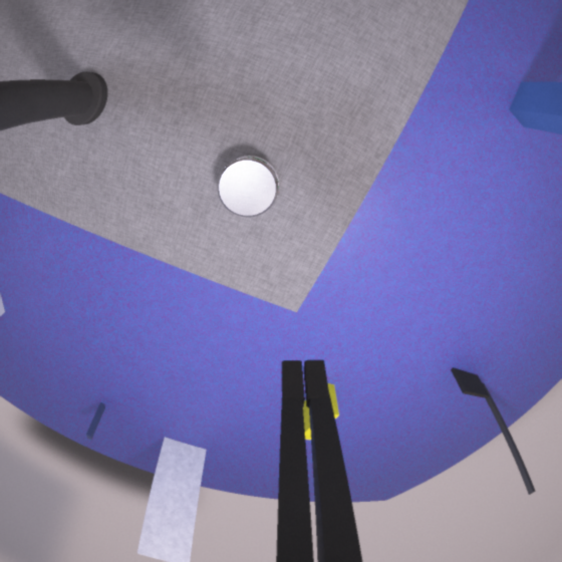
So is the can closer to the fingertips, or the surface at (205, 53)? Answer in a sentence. The jaws are nearer to one of the can and the surface at (205, 53), namely the can.
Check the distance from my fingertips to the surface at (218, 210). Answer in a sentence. Right now, the surface at (218, 210) is 34.3cm from the gripper tips.
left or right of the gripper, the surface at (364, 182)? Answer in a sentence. To grasp the surface at (364, 182), the jaws have to slide right.
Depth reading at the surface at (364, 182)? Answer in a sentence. The distance from the camera to the surface at (364, 182) is 38.5cm.
